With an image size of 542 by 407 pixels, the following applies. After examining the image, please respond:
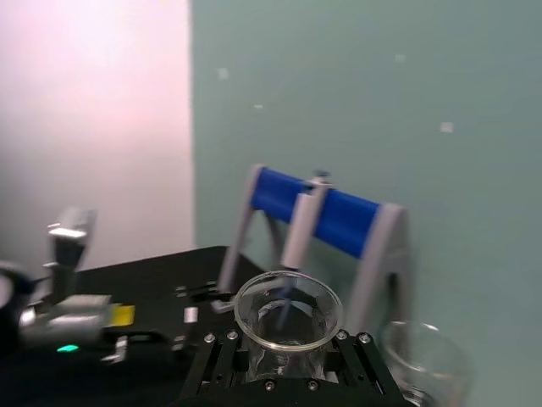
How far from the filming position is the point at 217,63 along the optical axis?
877mm

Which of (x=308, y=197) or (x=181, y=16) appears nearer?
(x=308, y=197)

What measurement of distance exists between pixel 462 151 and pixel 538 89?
3.51 inches

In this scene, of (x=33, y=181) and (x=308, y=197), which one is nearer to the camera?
(x=308, y=197)

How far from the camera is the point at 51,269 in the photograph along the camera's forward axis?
0.967ft

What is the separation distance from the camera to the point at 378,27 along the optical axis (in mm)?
462

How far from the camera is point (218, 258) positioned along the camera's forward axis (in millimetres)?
838

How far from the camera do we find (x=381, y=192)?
1.604 ft

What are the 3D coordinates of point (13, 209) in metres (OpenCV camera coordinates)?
(-0.690, 0.014, 0.894)

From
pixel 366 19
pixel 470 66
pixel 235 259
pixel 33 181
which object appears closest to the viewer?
pixel 470 66

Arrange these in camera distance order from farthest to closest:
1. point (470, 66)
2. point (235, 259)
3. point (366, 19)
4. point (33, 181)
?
point (33, 181), point (235, 259), point (366, 19), point (470, 66)

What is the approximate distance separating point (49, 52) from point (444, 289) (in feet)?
3.318

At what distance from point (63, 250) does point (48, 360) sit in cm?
31.3

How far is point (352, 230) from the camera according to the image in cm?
40.9

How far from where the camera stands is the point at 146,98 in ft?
3.228

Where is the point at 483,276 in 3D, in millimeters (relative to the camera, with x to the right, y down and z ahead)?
(247, 84, 381)

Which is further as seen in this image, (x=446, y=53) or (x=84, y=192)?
(x=84, y=192)

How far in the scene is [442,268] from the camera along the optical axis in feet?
1.387

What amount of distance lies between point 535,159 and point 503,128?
1.75 inches

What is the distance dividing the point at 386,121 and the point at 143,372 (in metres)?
0.494

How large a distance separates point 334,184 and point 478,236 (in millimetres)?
239

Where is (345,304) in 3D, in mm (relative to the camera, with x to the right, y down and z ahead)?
(133, 176, 580)

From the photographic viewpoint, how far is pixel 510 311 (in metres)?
0.362
